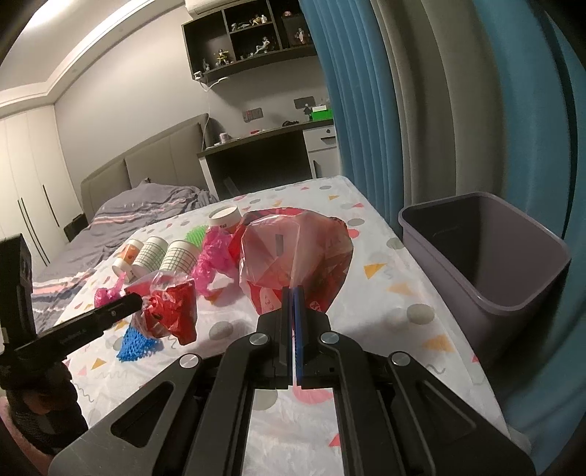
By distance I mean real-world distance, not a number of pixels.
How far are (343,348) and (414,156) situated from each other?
0.491 m

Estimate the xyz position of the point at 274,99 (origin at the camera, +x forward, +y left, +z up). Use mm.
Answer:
(1671, 155, 1206)

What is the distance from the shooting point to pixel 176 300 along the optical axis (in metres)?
0.178

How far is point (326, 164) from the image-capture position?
1408mm

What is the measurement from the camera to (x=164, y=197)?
1.525m

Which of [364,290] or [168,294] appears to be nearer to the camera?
[168,294]

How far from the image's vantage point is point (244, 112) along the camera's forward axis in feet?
5.619

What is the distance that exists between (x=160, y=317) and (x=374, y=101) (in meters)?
0.712

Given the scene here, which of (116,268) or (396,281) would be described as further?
(116,268)

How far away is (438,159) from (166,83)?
223.9cm

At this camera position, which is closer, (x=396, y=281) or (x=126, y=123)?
(x=396, y=281)

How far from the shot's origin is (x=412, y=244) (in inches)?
10.89

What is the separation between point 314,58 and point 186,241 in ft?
6.417

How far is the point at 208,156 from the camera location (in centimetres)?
140.3

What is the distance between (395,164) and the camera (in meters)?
0.553

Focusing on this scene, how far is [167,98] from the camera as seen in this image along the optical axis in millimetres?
1560

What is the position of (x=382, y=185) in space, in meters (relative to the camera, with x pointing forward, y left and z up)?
(0.740, -0.317, 0.194)
